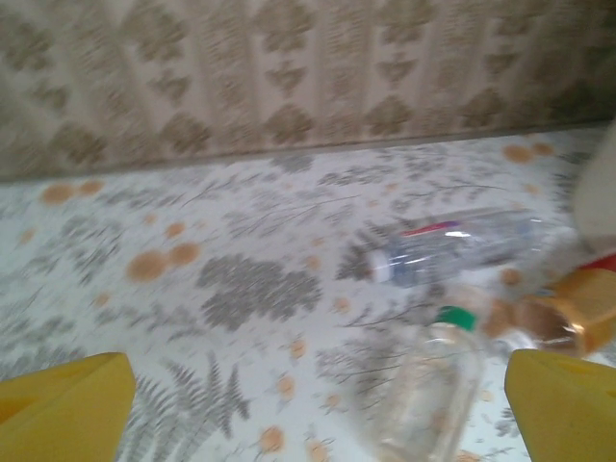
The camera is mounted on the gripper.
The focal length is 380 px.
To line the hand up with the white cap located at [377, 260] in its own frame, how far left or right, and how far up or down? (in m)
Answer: 0.061 m to the right, 0.109 m down
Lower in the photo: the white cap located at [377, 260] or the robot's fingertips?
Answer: the robot's fingertips
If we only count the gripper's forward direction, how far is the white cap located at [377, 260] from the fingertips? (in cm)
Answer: 24.1 cm
